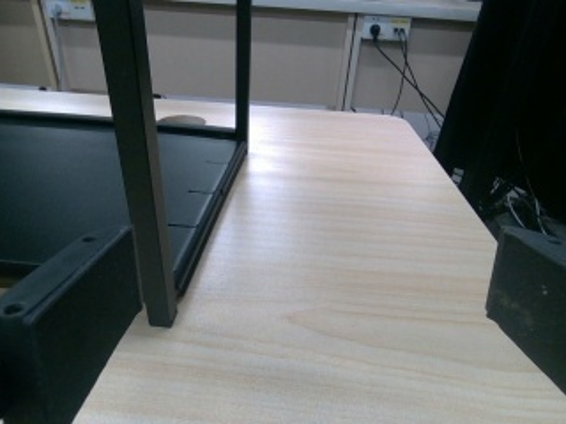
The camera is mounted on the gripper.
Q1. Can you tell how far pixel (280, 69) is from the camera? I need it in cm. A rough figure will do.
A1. That's 90 cm.

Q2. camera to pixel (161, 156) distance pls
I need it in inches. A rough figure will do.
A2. Roughly 6 in.

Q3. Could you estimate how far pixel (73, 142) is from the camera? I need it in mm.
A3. About 165 mm.

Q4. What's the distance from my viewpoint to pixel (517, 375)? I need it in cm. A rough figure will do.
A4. Pixel (517, 375) sits about 8 cm away.

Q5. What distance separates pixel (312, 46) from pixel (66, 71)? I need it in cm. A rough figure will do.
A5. The distance is about 58 cm.

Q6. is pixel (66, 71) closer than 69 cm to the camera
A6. Nope.

